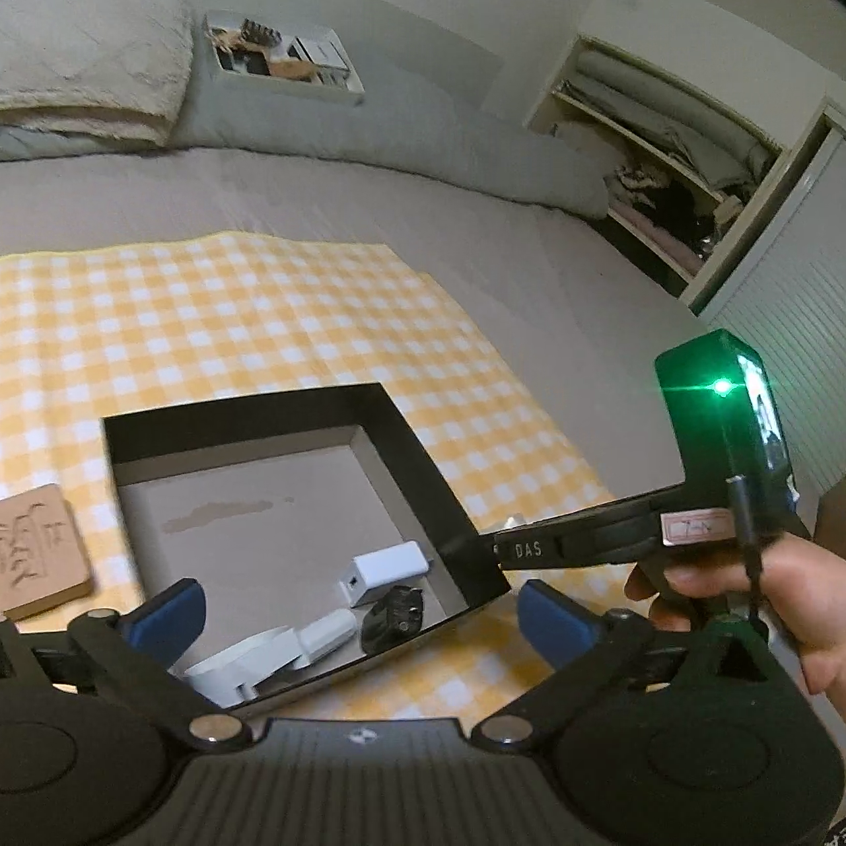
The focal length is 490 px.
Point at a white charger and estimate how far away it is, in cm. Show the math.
Position in the image: (386, 570)
Endpoints: (341, 590), (420, 550)
Size in pixels = √((420 - 341)² + (590 - 550)²) = 89 px
Physical size ≈ 5.7 cm
Distance = focal length · physical size / size in pixels = 490 · 5.7 / 89 = 31.4 cm
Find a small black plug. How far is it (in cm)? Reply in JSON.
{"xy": [393, 615], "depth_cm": 26.9}
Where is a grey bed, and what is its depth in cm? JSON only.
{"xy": [298, 200], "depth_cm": 68.9}
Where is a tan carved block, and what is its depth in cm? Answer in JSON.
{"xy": [32, 547], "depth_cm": 23.9}
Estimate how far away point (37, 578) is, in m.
0.229
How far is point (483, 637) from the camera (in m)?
0.330
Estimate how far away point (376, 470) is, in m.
0.374
